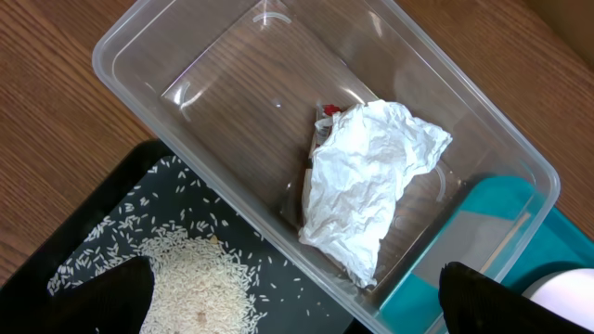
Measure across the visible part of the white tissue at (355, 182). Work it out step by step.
Physical size: about 8.0 cm
Endpoints: (312, 159), (395, 203)
Size in pixels = sqrt((395 - 312)^2 + (203 - 159)^2) = 94 px
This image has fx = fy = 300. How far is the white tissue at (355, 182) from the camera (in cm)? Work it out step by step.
Distance from the camera = focal length * physical size / size in pixels = 300 * 8.0 / 94 = 25.5 cm
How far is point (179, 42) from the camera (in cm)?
25.3
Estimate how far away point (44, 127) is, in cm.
27.4
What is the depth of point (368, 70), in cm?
30.6
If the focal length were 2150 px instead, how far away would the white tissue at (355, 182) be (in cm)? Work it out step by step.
Distance from the camera = focal length * physical size / size in pixels = 2150 * 8.0 / 94 = 183.0 cm
